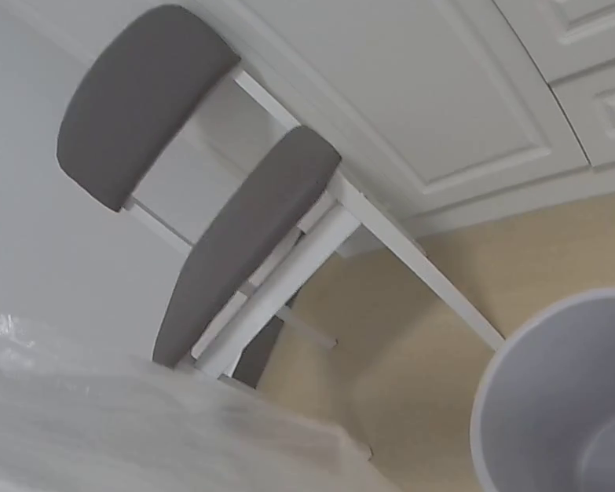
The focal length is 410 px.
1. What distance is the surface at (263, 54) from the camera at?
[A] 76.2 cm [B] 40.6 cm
[A]
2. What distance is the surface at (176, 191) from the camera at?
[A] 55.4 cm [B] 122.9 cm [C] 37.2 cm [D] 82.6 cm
[B]
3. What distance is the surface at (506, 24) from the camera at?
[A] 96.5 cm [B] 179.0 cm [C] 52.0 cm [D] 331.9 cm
[C]
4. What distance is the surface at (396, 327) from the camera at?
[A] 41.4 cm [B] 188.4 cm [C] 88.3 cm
[C]
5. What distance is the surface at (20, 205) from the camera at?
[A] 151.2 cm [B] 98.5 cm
[B]
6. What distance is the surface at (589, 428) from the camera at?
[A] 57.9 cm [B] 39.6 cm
[B]
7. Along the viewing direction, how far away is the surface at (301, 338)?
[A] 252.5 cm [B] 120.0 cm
[B]
